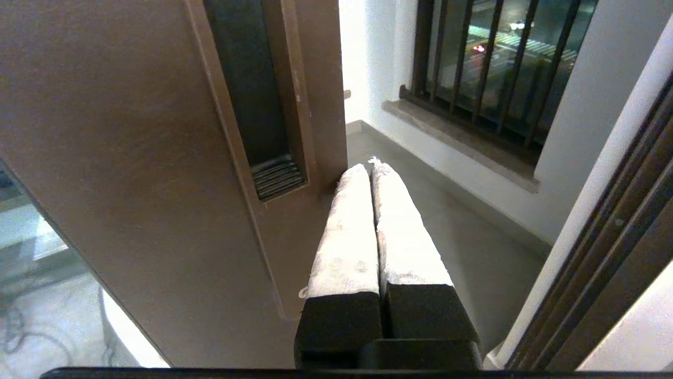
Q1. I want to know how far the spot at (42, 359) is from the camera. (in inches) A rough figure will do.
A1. 45in

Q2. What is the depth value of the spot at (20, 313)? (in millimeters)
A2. 1256mm

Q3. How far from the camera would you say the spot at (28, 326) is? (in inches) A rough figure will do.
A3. 48in

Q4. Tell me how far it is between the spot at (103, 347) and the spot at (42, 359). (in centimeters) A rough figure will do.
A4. 19cm

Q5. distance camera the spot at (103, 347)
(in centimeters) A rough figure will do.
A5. 116cm

